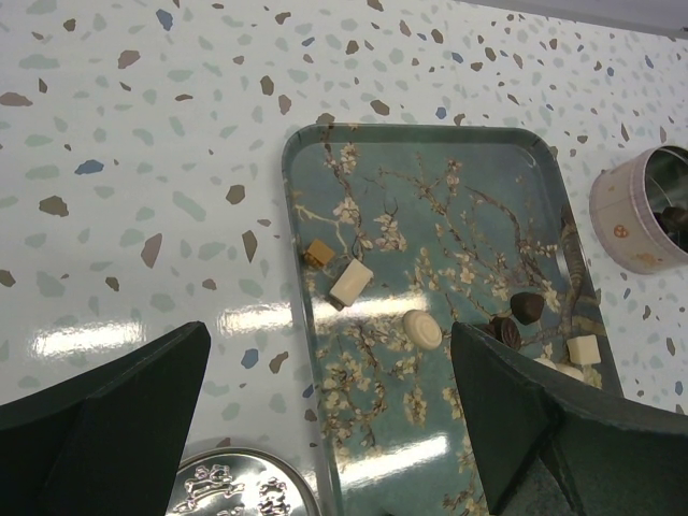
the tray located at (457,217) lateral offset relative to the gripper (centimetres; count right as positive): 11.4
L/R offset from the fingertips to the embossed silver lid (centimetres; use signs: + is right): -8.0
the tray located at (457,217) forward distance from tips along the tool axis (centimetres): 22.4
